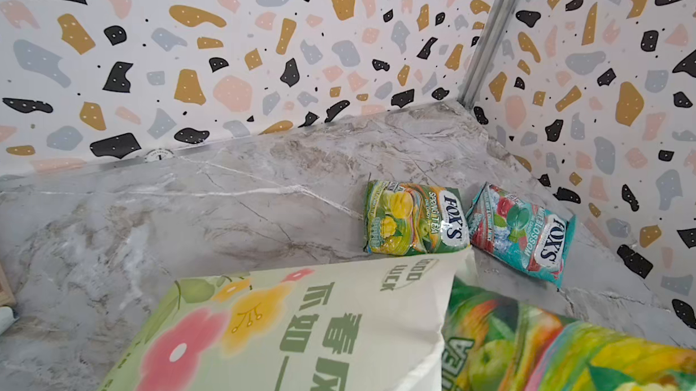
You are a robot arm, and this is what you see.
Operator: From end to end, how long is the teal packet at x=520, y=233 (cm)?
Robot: 14.3 centimetres
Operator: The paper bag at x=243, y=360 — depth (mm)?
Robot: 189 millimetres
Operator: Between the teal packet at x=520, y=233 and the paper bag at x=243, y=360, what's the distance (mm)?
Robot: 442 millimetres
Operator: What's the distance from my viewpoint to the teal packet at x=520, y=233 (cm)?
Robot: 53.2 centimetres
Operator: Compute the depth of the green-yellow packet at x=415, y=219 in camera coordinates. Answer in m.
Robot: 0.510 metres
